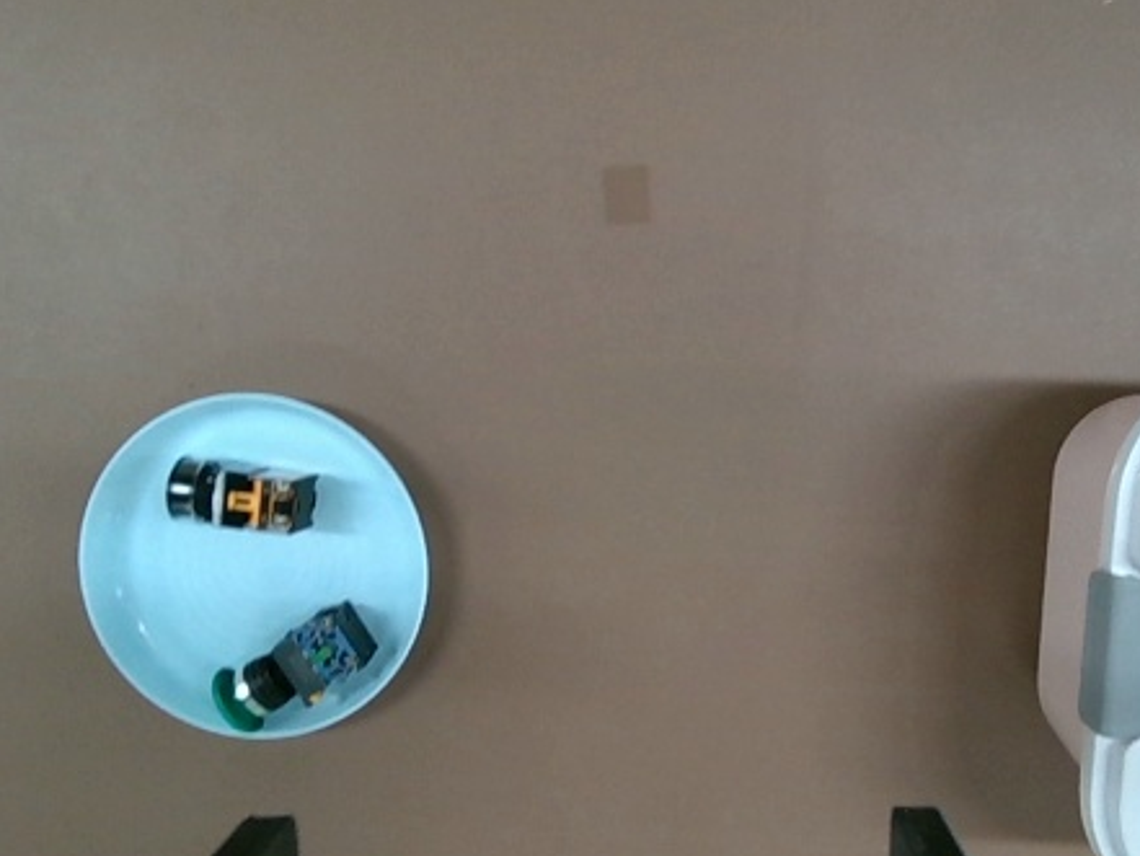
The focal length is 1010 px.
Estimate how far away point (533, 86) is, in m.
0.52
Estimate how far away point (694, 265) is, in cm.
52.6
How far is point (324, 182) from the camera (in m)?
0.52
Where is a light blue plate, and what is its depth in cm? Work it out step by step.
Location: (187, 596)
Endpoints: (175, 409), (332, 723)
Span in pixels = √((332 - 175)² + (723 - 409)²) = 351 px
Real span ≈ 18.7 cm
Distance = focal length × real span / span in pixels = 1010 × 18.7 / 351 = 53.8 cm
